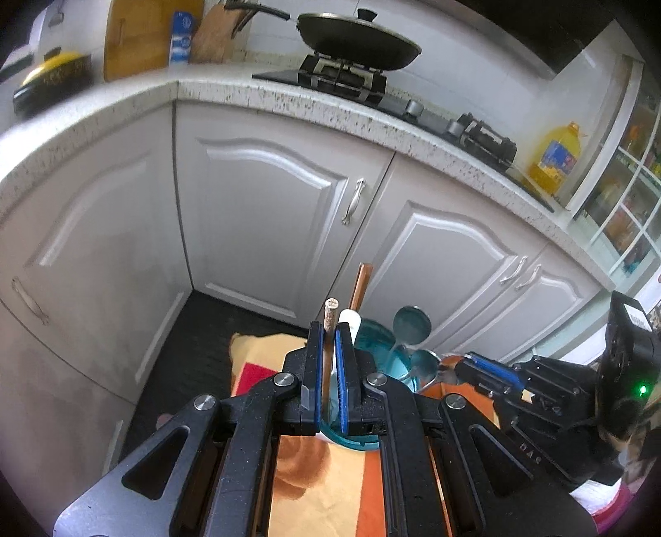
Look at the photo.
The distance between the lens and the metal spoon near column 410, row 330 is 0.227m.
The picture puts pixel column 476, row 166 at a depth of 0.365m.
Seen from the camera, pixel column 393, row 110 lies at a depth of 0.412m.
The estimated depth of pixel column 280, row 459 from the camera is 0.242m.
The depth of pixel column 231, row 100 is 0.346m.
From the lens, pixel column 494, row 167 is about 0.425m away.
Pixel column 274, row 137 is at a depth of 0.413m.
The distance separating pixel column 393, row 110 and the metal spoon near column 410, row 330 is roughly 0.414m.
